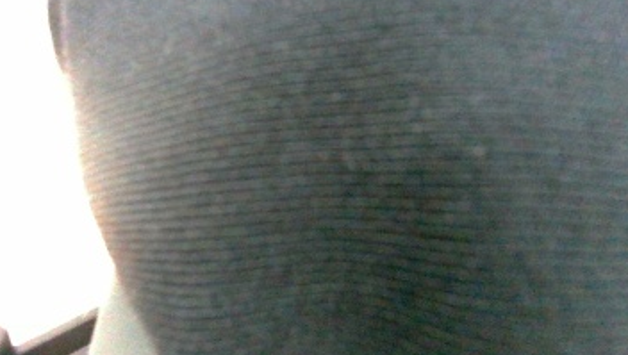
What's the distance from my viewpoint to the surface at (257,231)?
Approx. 53 mm
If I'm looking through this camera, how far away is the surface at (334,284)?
Approx. 53 mm
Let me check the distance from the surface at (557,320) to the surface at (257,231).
Approx. 39 mm
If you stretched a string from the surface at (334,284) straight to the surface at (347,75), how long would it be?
Approx. 28 mm
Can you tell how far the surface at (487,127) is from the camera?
Approx. 47 mm
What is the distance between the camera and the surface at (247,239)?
Approx. 53 mm
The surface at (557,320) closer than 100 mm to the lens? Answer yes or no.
Yes
